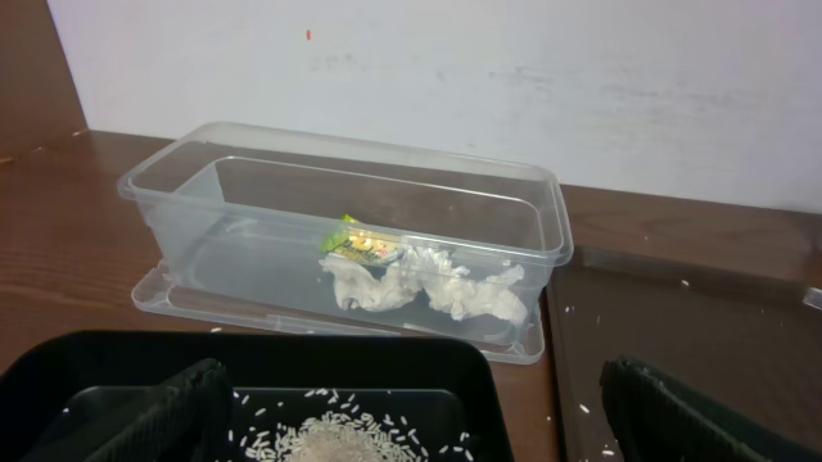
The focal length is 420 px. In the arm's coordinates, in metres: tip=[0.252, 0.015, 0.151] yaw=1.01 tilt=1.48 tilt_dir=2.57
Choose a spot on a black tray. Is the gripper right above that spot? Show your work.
Black tray: pixel (81, 374)
Where the gripper would land: below the picture
Gap right in the picture ~ -0.190 m
Gap up in the picture ~ 0.110 m
Picture right, in the arm's axes = (cos(yaw), sin(yaw)) = (cos(1.01), sin(1.01)) = (0.532, 0.847)
Picture up, in the arm's axes = (-sin(yaw), cos(yaw)) = (-0.847, 0.532)
Move = gap right * picture right + gap up * picture up = -0.190 * (0.532, 0.847) + 0.110 * (-0.847, 0.532) = (-0.194, -0.102) m
Goal = tip + move = (0.252, 0.015) + (-0.194, -0.102) = (0.058, -0.087) m
Length of the move = sqrt((-0.194)**2 + (-0.102)**2) = 0.219 m
Lined up (within 0.02 m)? 0.219 >= 0.02, so no
